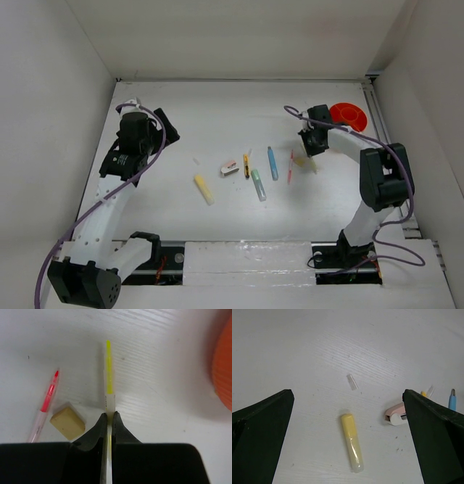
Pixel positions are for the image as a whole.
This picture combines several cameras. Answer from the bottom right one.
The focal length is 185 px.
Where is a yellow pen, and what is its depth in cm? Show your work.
Pixel: (352, 448)
Edges: (346, 413), (358, 472)
Size in the image = sqrt((358 - 346)**2 + (472 - 413)**2) = 60 px
Physical size ~ 12.3 cm
Distance = focal length * physical size / size in the image = 185 * 12.3 / 60 = 37.9 cm
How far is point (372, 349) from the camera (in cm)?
39.5
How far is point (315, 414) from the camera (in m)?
0.34
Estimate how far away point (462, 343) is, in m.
0.50
